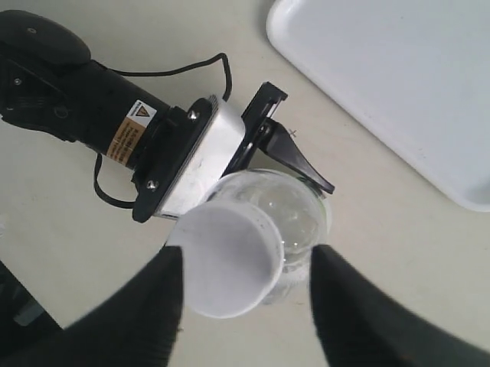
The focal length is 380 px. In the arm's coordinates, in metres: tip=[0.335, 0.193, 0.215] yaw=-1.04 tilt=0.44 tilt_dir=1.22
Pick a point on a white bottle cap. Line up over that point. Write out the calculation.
White bottle cap: at (229, 260)
Spot straight below the gripper: (251, 272)
Offset right in the picture ≈ -0.007 m
Offset up in the picture ≈ 0.003 m
Picture right, in the arm's axes = (cos(yaw), sin(yaw)) = (cos(-1.04), sin(-1.04)) = (0.506, -0.862)
Picture up, in the arm's axes = (-sin(yaw), cos(yaw)) = (0.862, 0.506)
Move = offset right × picture right + offset up × picture up = -0.007 × (0.506, -0.862) + 0.003 × (0.862, 0.506) = (-0.001, 0.008) m
New position = tip + move = (0.335, 0.193) + (-0.001, 0.008) = (0.334, 0.201) m
Distance to move = √((-0.001)² + 0.008²) = 0.008 m
Lined up already (within 0.02 m)? 0.008 < 0.02, so yes
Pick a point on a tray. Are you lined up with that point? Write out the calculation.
Tray: at (399, 84)
Spot straight below the gripper: (251, 272)
Offset right in the picture ≈ 0.069 m
Offset up in the picture ≈ 0.106 m
Picture right, in the arm's axes = (cos(yaw), sin(yaw)) = (cos(-1.04), sin(-1.04)) = (0.506, -0.862)
Picture up, in the arm's axes = (-sin(yaw), cos(yaw)) = (0.862, 0.506)
Move = offset right × picture right + offset up × picture up = 0.069 × (0.506, -0.862) + 0.106 × (0.862, 0.506) = (0.126, -0.006) m
New position = tip + move = (0.335, 0.193) + (0.126, -0.006) = (0.461, 0.187) m
Distance to move = √(0.126² + (-0.006)²) = 0.126 m
Lined up (within 0.02 m)? 0.126 ≥ 0.02, so no
